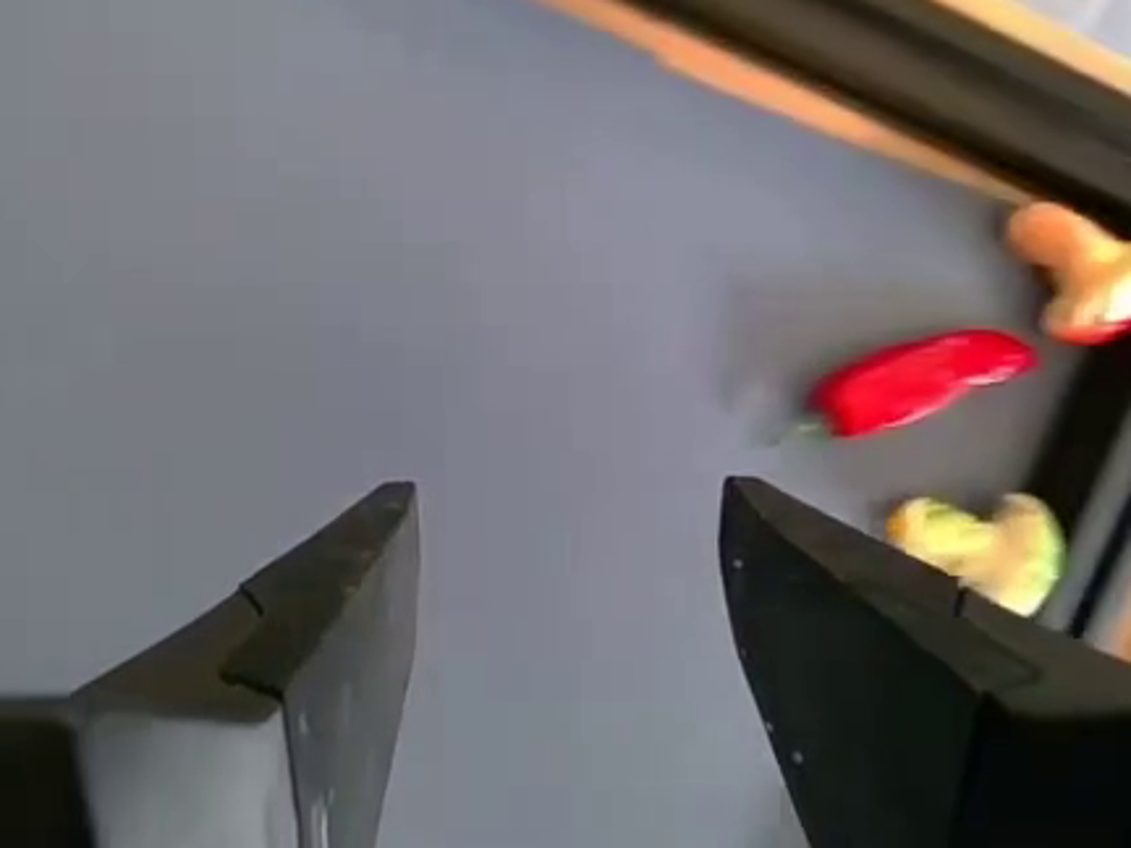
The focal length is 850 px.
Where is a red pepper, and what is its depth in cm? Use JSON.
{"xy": [917, 378], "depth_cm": 18.4}
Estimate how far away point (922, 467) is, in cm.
19.7
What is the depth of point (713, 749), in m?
0.201
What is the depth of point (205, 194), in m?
0.176
